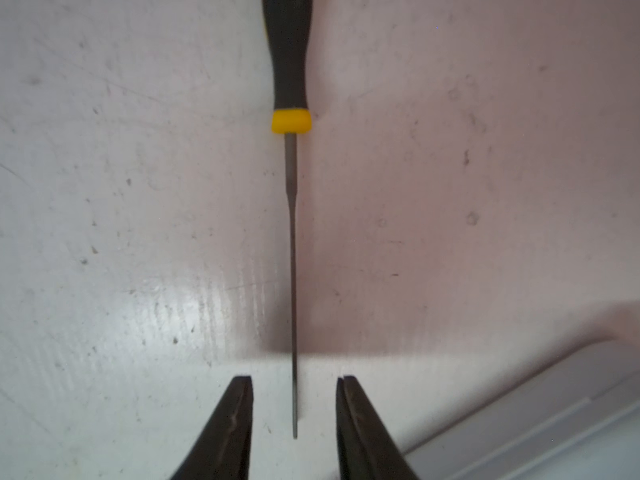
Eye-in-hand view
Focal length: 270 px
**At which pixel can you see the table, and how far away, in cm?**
(95, 207), 9.1 centimeters

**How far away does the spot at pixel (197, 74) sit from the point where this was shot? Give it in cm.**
That's 8.5 centimeters.

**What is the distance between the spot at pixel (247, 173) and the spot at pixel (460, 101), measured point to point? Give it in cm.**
I'd say 7.9 centimeters.

